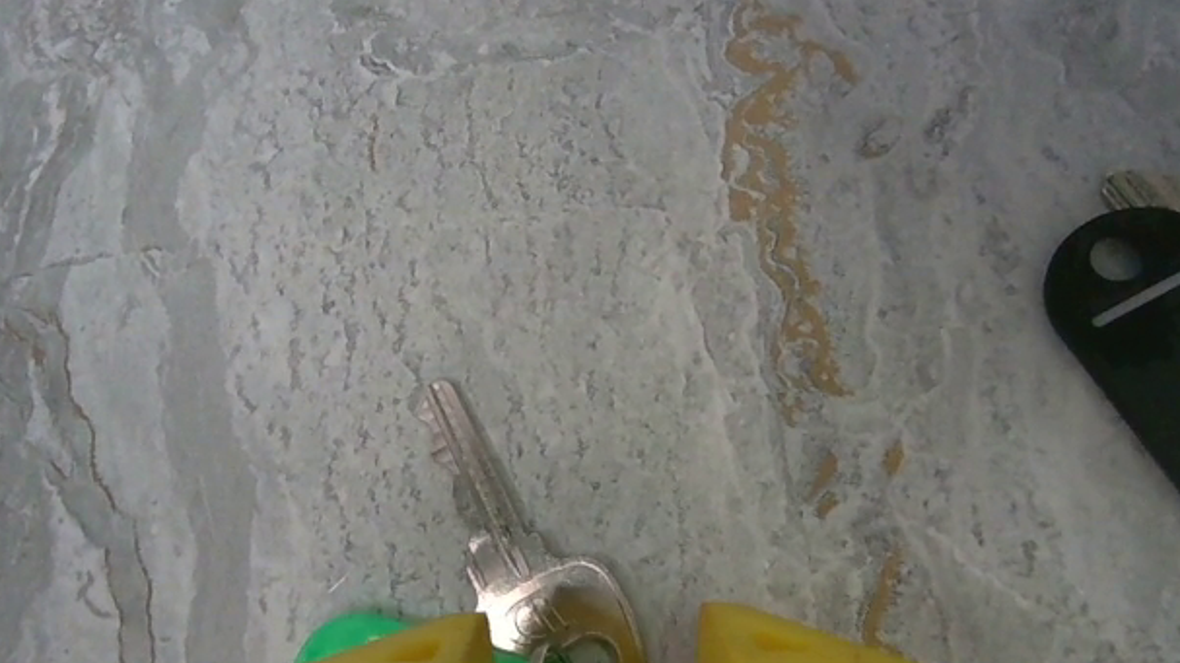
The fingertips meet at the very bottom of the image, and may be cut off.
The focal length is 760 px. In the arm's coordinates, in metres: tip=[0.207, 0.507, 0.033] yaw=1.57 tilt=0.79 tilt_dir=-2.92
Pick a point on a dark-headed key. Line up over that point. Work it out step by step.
Dark-headed key: pixel (1140, 302)
Spot straight below the gripper: (612, 634)
Offset right in the picture: about 0.071 m
Offset up in the picture: about 0.039 m
Picture right, in the arm's axes = (cos(yaw), sin(yaw)) = (cos(1.57), sin(1.57)) = (0.001, 1.000)
Picture up, in the arm's axes = (-sin(yaw), cos(yaw)) = (-1.000, 0.001)
Move = offset right * picture right + offset up * picture up = 0.071 * (0.001, 1.000) + 0.039 * (-1.000, 0.001) = (-0.039, 0.071) m
Goal = tip + move = (0.207, 0.507) + (-0.039, 0.071) = (0.168, 0.578) m
Distance to move = sqrt((-0.039)^2 + 0.071^2) = 0.081 m
Already lined up (within 0.02 m)? 0.081 >= 0.02, so no
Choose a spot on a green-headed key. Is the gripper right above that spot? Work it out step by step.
Green-headed key: pixel (485, 487)
Spot straight below the gripper: (612, 634)
Offset right in the picture: about -0.019 m
Offset up in the picture: about 0.021 m
Picture right, in the arm's axes = (cos(yaw), sin(yaw)) = (cos(1.57), sin(1.57)) = (0.001, 1.000)
Picture up, in the arm's axes = (-sin(yaw), cos(yaw)) = (-1.000, 0.001)
Move = offset right * picture right + offset up * picture up = -0.019 * (0.001, 1.000) + 0.021 * (-1.000, 0.001) = (-0.021, -0.019) m
Goal = tip + move = (0.207, 0.507) + (-0.021, -0.019) = (0.186, 0.488) m
Distance to move = sqrt((-0.021)^2 + (-0.019)^2) = 0.028 m
Lined up (within 0.02 m)? 0.028 >= 0.02, so no
